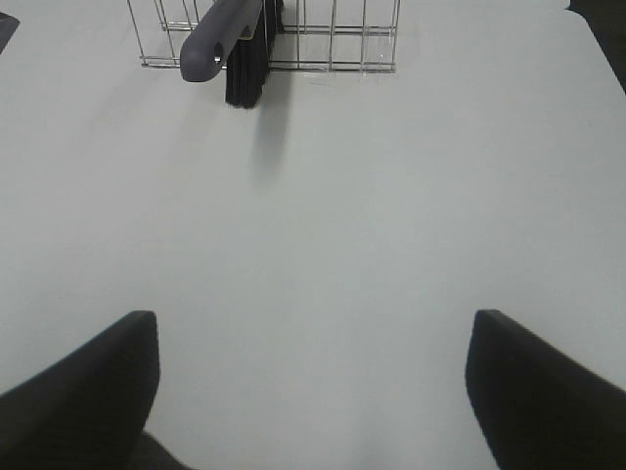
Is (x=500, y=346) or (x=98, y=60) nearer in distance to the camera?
(x=500, y=346)

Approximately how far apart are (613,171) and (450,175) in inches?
6.22

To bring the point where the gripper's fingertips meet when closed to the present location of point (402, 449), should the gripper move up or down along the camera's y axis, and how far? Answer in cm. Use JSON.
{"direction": "down", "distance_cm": 12.0}

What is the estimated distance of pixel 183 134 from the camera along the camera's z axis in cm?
50.8

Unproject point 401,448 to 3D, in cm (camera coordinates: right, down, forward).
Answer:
(5.8, 15.1, 32.2)

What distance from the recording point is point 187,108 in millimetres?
534

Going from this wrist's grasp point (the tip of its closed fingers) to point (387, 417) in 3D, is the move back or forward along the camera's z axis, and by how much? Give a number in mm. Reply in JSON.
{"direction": "forward", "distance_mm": 214}

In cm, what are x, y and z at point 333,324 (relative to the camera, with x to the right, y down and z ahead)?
(1.5, 8.2, 37.5)

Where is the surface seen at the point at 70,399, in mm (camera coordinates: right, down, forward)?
(-39, 29, 79)

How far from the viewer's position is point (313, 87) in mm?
559

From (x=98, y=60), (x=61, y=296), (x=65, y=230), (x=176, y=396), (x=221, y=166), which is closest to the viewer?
(x=176, y=396)

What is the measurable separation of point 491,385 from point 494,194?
380 millimetres

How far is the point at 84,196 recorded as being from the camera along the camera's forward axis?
453 mm

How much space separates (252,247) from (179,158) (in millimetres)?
135

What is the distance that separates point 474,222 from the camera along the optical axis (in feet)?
1.437

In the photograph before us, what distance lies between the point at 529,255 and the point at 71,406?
40.4 centimetres

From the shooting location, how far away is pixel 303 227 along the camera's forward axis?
43.3 centimetres

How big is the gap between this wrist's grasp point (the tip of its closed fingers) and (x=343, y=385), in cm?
24.4

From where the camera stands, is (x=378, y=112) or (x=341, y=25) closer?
(x=378, y=112)

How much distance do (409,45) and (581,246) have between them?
1.063 ft

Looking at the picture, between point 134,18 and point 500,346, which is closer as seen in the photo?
point 500,346

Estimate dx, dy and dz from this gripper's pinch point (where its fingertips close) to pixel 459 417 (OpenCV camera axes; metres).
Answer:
(0.099, 0.104, 0.214)

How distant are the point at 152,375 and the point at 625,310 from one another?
1.282ft

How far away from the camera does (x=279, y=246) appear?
0.421m

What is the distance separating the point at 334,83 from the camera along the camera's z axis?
1.852 feet

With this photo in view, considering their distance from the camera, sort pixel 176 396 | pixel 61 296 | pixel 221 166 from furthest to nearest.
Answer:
pixel 221 166, pixel 61 296, pixel 176 396

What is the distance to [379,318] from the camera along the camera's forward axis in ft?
1.244
